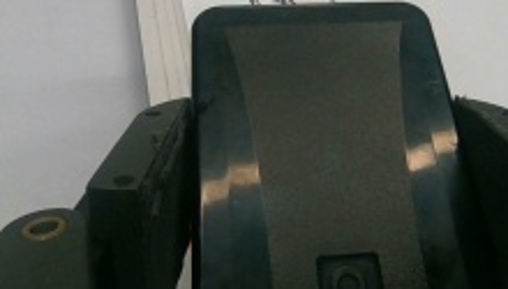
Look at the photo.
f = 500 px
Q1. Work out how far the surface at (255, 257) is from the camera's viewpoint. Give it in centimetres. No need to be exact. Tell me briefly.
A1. The surface at (255, 257) is at a depth of 8 centimetres.

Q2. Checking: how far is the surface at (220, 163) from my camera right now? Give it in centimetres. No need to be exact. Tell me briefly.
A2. The camera sees the surface at (220, 163) at a depth of 9 centimetres.

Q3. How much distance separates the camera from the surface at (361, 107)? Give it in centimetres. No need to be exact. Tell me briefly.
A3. Along the camera's viewing axis, the surface at (361, 107) is 9 centimetres out.

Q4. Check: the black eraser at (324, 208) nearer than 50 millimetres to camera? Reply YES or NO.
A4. NO.

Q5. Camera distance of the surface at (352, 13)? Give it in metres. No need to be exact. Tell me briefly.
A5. Looking through the camera, the surface at (352, 13) is about 0.10 metres away.

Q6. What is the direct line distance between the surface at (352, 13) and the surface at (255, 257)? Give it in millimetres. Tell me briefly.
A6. The distance from the surface at (352, 13) to the surface at (255, 257) is 54 millimetres.

